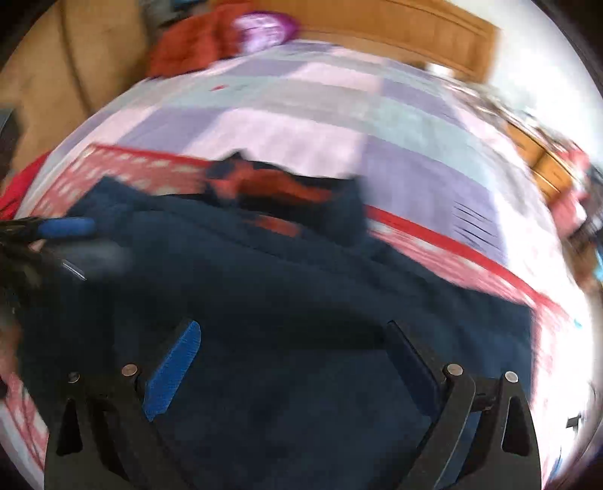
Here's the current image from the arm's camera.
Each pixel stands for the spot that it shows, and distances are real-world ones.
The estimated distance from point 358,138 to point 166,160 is thirty-seven centimetres.
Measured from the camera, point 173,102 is fifty-five centimetres away.
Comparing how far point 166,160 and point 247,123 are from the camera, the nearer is point 166,160.
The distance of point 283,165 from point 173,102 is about fifty-four centimetres.
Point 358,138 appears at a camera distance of forty centimetres.
